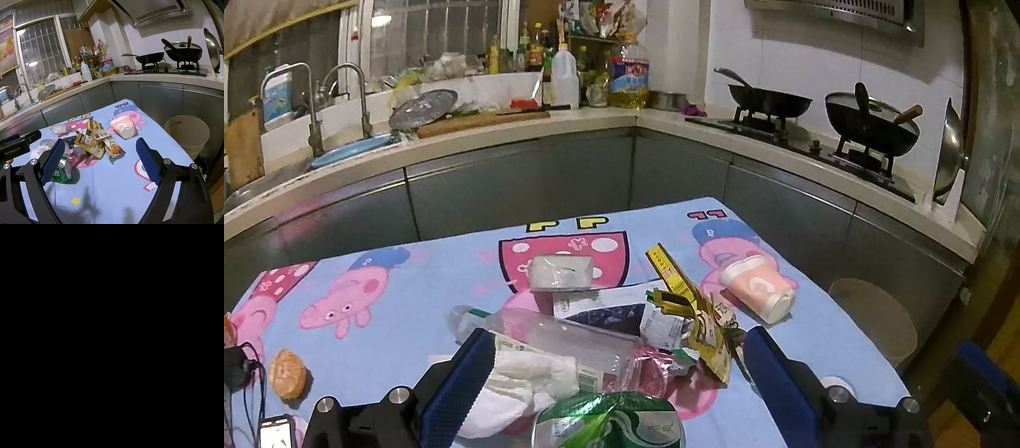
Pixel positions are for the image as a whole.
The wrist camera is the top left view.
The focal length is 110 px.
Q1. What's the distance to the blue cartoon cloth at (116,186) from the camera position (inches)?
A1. 8.6 inches

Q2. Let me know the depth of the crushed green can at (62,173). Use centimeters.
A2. 24.6 centimeters

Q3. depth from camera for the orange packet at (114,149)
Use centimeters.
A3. 31.0 centimeters

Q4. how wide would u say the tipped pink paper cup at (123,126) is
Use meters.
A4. 0.068 meters

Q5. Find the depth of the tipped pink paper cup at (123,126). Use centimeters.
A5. 35.8 centimeters

